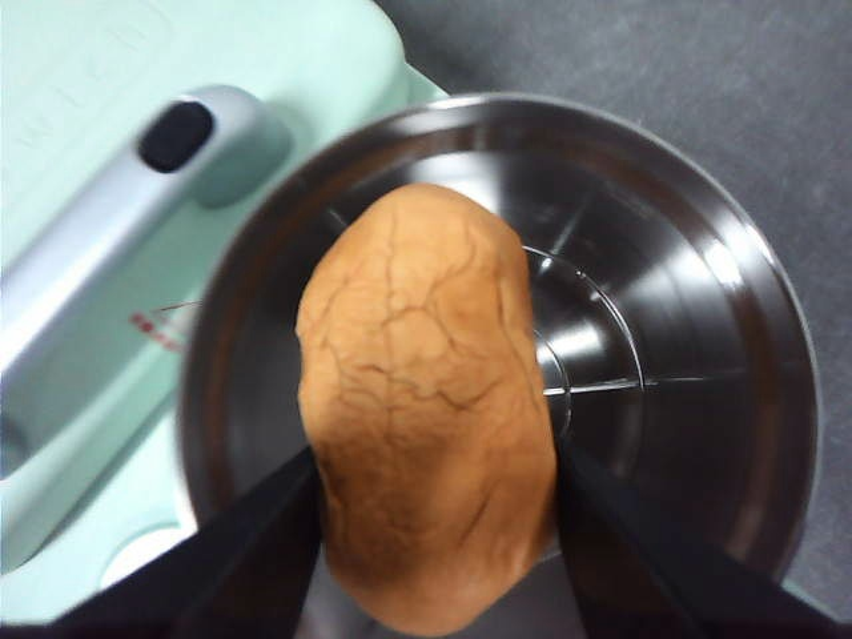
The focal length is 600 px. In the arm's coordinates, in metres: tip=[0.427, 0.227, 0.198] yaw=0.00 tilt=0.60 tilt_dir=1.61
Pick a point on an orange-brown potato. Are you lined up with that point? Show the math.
Orange-brown potato: at (427, 398)
Going straight down, the gripper lands at: (441, 461)
Error right in the picture ≈ -0.003 m
Error up in the picture ≈ 0.011 m
Picture right, in the arm's axes = (cos(yaw), sin(yaw)) = (cos(0.00), sin(0.00)) = (1.000, 0.000)
Picture up, in the arm's axes = (-sin(yaw), cos(yaw)) = (0.000, 1.000)
Move = error right * picture right + error up * picture up = -0.003 * (1.000, 0.000) + 0.011 * (0.000, 1.000) = (-0.003, 0.011) m
Target = tip + move = (0.427, 0.227) + (-0.003, 0.011) = (0.424, 0.238) m
Distance to move = sqrt((-0.003)^2 + 0.011^2) = 0.011 m
Lined up (within 0.02 m)? 0.011 < 0.02, so yes
